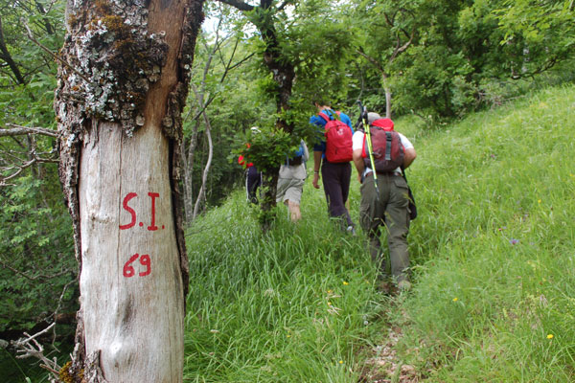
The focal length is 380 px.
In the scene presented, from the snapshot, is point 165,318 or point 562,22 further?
point 562,22

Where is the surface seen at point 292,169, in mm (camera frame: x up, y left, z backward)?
(305, -75, -5375)

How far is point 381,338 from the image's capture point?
121 inches

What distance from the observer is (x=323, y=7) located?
4.32 m

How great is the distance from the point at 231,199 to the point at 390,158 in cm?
565

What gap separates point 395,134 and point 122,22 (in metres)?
3.14

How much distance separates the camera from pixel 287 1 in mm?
4492

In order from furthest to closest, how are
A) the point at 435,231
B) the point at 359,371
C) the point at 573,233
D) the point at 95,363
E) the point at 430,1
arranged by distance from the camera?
1. the point at 430,1
2. the point at 435,231
3. the point at 573,233
4. the point at 359,371
5. the point at 95,363

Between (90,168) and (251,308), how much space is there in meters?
2.25

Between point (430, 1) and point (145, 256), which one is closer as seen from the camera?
point (145, 256)

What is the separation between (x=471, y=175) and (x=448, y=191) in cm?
52

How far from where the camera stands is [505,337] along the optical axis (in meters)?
2.32

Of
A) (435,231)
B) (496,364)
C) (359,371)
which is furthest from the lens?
(435,231)

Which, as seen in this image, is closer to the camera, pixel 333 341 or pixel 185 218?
pixel 333 341

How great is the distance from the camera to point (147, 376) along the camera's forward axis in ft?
4.71

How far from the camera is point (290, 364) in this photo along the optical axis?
2699mm

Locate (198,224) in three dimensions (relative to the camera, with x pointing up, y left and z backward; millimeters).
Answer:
(-560, 1501, -6438)

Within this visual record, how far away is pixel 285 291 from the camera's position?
11.8 ft

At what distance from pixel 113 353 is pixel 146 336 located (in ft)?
0.42

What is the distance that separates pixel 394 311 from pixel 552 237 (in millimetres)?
1616

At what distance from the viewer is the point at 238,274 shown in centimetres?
396

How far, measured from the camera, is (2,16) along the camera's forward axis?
4.61m

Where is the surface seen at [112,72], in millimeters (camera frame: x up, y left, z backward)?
(448, 657, -1428)
